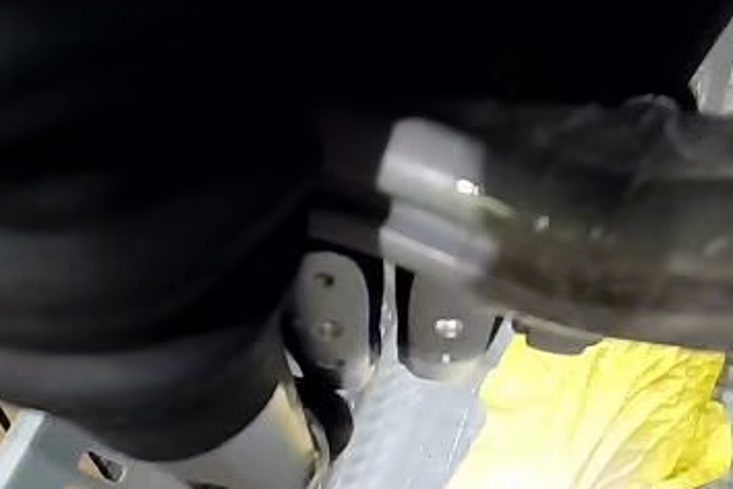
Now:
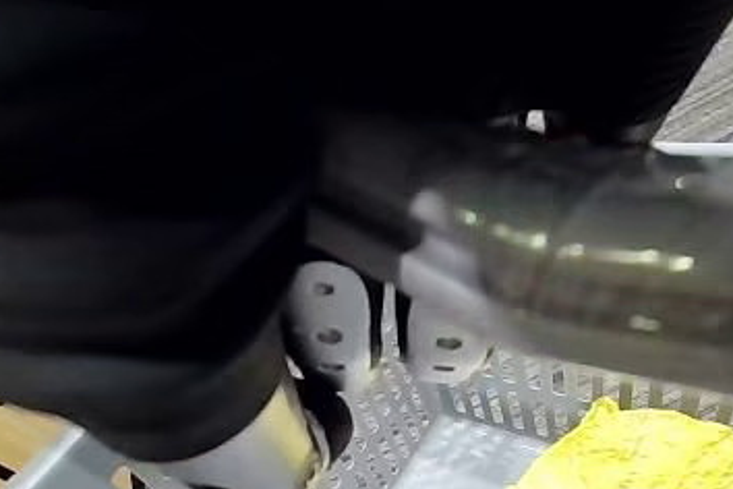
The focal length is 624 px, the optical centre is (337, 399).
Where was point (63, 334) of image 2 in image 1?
on the gripper
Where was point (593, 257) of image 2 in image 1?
moved
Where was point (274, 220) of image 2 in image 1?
on the gripper
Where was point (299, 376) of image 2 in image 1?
on the gripper
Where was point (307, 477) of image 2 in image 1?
on the gripper
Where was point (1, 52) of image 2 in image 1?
on the gripper
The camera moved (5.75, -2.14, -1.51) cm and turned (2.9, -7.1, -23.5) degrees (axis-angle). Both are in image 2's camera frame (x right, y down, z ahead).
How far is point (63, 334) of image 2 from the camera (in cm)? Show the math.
Same point in image 1: it moves with the camera, so can't triangulate
Depth ≈ 6.5 cm
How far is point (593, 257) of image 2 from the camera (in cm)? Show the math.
Same point in image 1: it moved, so can't triangulate
Depth ≈ 5.5 cm
